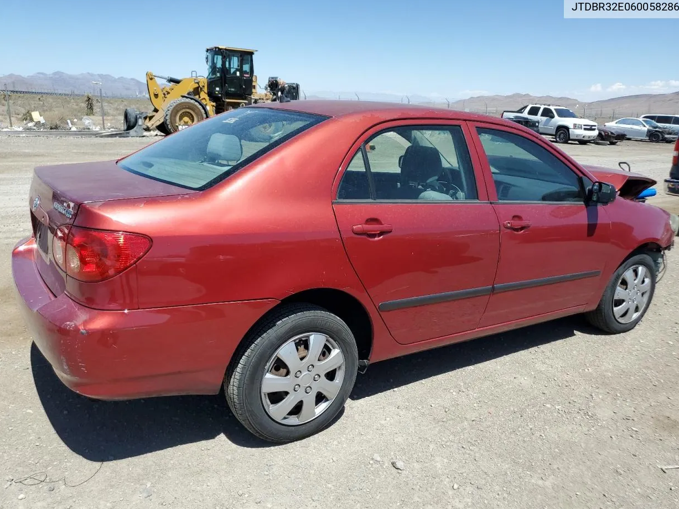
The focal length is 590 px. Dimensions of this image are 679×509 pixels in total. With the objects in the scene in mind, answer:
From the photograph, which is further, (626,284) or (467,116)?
(626,284)

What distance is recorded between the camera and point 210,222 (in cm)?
264

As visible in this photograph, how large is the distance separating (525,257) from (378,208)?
1.20 metres

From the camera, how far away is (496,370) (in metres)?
4.12

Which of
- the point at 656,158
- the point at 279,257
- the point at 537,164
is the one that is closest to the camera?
the point at 279,257

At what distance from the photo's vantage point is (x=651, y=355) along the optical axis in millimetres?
4492

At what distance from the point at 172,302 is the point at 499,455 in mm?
1872

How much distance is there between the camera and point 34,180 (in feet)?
11.0

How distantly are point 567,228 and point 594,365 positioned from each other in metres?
1.06

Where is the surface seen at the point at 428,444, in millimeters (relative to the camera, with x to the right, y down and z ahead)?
(480, 1022, 3188)

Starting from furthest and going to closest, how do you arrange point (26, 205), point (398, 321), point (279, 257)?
1. point (26, 205)
2. point (398, 321)
3. point (279, 257)

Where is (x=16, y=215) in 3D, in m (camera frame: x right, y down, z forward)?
(-4.30, -0.52, 7.88)

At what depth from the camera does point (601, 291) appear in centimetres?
450

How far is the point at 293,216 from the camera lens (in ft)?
9.39

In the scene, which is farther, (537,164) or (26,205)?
(26,205)

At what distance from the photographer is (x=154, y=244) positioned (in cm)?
251

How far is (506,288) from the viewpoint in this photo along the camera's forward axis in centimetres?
378

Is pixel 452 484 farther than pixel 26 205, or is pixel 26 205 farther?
pixel 26 205

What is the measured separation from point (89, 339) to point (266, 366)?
32.5 inches

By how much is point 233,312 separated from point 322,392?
72 centimetres

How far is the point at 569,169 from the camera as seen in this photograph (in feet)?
13.8

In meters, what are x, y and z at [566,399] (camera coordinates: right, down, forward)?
(1.44, 0.92, 3.77)

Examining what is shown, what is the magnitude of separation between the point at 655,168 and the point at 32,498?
20295 millimetres
